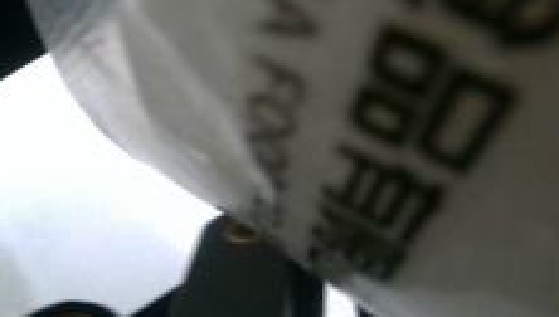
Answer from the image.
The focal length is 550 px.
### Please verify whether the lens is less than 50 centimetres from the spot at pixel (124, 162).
yes

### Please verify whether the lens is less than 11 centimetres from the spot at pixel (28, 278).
no

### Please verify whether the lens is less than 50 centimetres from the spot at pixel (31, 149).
yes

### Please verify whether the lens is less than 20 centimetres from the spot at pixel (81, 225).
no

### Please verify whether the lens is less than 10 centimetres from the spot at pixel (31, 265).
no

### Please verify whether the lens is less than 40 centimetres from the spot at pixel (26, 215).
yes

